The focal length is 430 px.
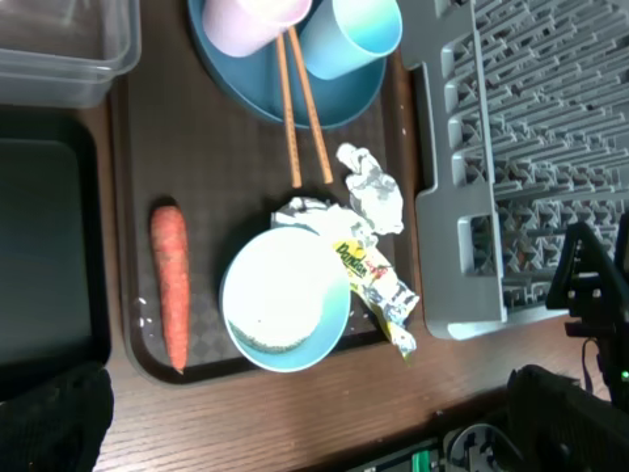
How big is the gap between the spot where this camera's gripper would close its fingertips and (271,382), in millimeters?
316

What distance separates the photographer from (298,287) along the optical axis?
1.297 feet

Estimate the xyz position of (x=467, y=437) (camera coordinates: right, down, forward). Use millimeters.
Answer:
(173, 228, 480)

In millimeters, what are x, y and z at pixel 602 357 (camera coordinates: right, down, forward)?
(265, 112, 391)

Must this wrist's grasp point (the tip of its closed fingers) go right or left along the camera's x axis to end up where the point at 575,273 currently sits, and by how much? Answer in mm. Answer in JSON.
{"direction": "right", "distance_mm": 235}

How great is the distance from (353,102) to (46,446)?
15.50 inches

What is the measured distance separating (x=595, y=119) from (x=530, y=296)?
1.063 ft

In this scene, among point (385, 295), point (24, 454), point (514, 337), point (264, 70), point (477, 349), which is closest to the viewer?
point (24, 454)

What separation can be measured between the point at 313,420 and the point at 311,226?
18.9cm

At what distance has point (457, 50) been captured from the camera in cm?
45.8

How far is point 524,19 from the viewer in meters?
0.614

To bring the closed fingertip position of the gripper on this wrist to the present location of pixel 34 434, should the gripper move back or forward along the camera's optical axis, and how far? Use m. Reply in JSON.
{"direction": "back", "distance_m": 0.026}

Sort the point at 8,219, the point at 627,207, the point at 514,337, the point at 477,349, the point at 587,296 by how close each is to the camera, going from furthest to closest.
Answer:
1. the point at 627,207
2. the point at 514,337
3. the point at 477,349
4. the point at 587,296
5. the point at 8,219

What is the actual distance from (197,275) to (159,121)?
13.5cm

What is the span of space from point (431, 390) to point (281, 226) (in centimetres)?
28.0

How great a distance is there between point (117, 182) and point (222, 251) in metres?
0.102

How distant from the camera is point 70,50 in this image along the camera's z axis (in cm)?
32.6

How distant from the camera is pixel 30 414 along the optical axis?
0.227ft

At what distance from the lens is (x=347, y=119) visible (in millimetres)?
399

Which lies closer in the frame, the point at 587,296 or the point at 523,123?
the point at 587,296

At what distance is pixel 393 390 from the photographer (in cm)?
46.6

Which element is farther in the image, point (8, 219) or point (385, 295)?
point (385, 295)

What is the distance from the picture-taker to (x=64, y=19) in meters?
0.326

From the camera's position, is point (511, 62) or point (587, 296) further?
point (511, 62)

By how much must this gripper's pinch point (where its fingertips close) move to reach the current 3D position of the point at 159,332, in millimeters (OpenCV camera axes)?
(-124, 44, 247)

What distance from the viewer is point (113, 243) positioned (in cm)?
32.9

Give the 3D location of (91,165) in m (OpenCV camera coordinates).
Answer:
(-0.168, -0.053, 0.316)
